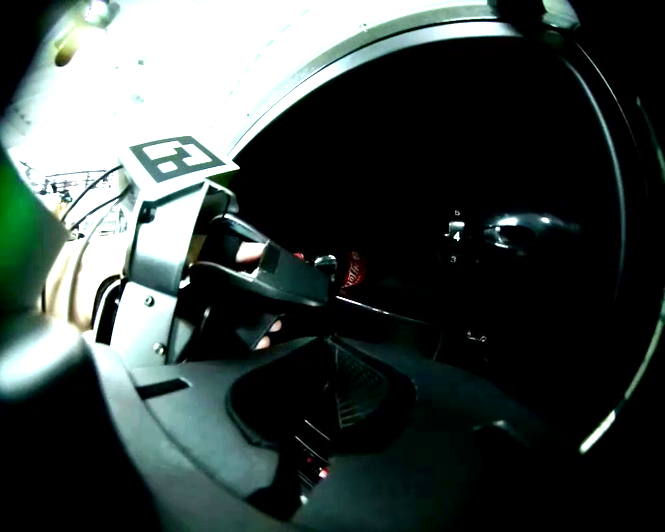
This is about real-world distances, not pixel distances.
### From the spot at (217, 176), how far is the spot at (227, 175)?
0.009 m

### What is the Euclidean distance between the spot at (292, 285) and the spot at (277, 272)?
0.013 m

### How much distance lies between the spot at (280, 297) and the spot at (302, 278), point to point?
0.020 m

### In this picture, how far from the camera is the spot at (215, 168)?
0.077 m

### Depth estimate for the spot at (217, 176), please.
0.078 m

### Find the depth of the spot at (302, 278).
0.108 m

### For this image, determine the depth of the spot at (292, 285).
0.100 m

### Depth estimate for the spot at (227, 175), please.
0.085 m

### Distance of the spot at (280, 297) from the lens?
0.097 m

